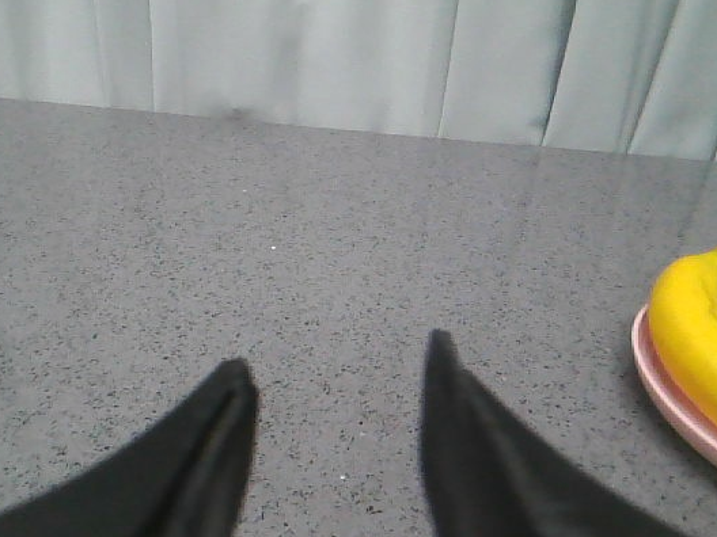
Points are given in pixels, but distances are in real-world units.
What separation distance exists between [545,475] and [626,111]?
2.353 feet

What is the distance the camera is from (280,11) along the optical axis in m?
0.68

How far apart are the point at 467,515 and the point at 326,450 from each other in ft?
0.81

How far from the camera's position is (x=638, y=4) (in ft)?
2.17

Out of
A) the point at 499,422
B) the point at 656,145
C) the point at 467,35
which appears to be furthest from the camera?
the point at 656,145

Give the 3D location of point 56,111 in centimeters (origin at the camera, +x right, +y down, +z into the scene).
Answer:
(-32.9, -17.1, 72.5)

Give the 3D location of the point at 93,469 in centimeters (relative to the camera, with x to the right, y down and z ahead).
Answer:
(-3.2, 2.4, 8.1)

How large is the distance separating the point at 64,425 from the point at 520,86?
0.56 m

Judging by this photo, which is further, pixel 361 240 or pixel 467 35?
pixel 467 35

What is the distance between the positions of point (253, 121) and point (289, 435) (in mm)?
482

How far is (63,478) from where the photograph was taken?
311 millimetres

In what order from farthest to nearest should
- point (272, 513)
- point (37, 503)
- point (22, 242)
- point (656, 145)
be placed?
point (656, 145) > point (22, 242) > point (272, 513) > point (37, 503)

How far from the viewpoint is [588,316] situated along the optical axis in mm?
460

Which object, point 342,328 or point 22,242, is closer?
point 342,328

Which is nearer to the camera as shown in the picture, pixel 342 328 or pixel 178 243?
pixel 342 328

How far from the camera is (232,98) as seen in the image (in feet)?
2.40

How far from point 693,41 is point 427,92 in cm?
27.1

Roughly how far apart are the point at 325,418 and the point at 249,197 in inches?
10.99

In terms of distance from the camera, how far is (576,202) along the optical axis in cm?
62.5

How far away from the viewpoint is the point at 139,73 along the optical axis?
72.1 cm

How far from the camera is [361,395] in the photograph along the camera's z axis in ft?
1.23

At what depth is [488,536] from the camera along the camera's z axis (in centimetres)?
9.0

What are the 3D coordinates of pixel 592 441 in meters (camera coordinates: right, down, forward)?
(0.124, 0.092, 0.358)
